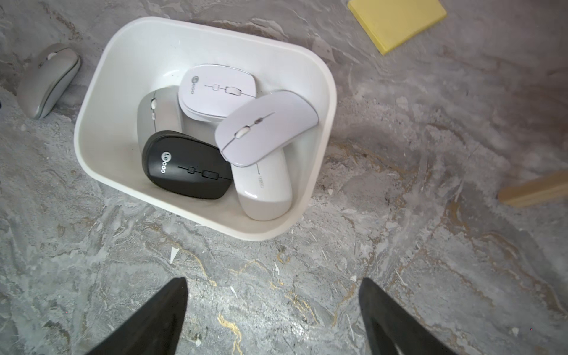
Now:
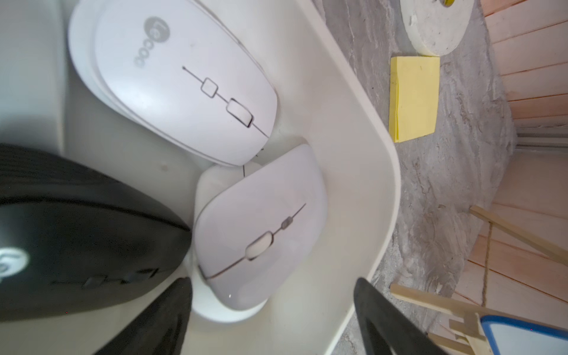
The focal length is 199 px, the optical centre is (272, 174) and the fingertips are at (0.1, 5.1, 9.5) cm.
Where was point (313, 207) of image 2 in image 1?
[284, 113]
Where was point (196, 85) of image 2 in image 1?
[210, 89]
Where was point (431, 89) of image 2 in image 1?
out of view
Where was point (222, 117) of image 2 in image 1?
[225, 96]
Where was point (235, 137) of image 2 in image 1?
[234, 102]
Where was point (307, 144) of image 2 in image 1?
[284, 90]
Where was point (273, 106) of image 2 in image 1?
[252, 82]
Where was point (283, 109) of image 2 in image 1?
[262, 80]
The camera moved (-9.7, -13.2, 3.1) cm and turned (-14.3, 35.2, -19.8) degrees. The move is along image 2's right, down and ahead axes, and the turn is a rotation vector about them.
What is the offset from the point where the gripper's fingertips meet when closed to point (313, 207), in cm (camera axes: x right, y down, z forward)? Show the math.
In image 1: (284, 113)
Lens distortion: small
With the camera's turn undone = (284, 113) rotated by (14.3, -35.2, 19.8) degrees = (183, 24)
Shift in y = 24 - 207 = -183 px
Pixels from centre = 24 - 174 = -150 px
Depth = (focal length * move down - pixels from centre * move ahead) / shift = (199 * (-13.2) - (-150) * 3.1) / (-183) = (-2626.8 - (-465)) / (-183) = -2161.8 / (-183) = 11.8 cm
Right of the camera: about 2.4 cm
Down from the camera: about 1.8 cm
From the fingertips = (right, down, depth) - fingertips = (2.4, 1.8, 11.8) - (0.1, 5.1, 9.5) = (2.3, -3.3, 2.3) cm
Between the fingers? no
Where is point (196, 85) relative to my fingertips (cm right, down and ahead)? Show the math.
In image 1: (210, 89)
Lens distortion: small
With the camera's turn undone = (210, 89) rotated by (14.3, -35.2, 19.8) degrees = (58, -113)
Shift in y = -113 - 85 = -198 px
Pixels from centre = -113 - 174 = -287 px
Depth = (focal length * move down - pixels from centre * move ahead) / shift = (199 * (-13.2) - (-287) * 3.1) / (-198) = (-2626.8 - (-889.7)) / (-198) = -1737.1 / (-198) = 8.8 cm
Right of the camera: about -3.4 cm
Down from the camera: about -3.7 cm
From the fingertips = (right, down, depth) - fingertips = (-3.4, -3.7, 8.8) - (0.1, 5.1, 9.5) = (-3.5, -8.8, -0.7) cm
Between the fingers? no
